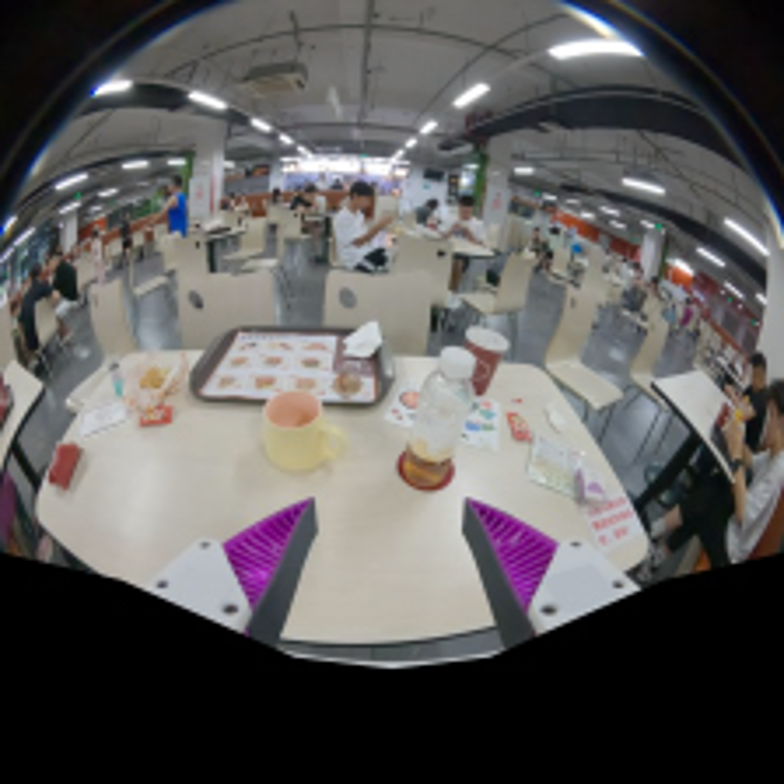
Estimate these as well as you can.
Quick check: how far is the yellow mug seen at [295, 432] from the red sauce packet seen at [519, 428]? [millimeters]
419
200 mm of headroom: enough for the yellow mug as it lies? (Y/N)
Y
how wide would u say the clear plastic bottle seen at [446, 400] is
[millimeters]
55
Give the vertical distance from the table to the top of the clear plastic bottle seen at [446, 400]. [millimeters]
207
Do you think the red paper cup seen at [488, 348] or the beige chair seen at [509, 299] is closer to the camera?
red paper cup
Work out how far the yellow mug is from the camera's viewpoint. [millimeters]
381
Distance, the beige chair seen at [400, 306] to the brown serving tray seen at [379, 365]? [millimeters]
377
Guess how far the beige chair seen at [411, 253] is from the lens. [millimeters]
1761
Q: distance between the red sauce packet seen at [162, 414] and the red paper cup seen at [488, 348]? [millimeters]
649
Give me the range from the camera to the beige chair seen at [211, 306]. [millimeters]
822
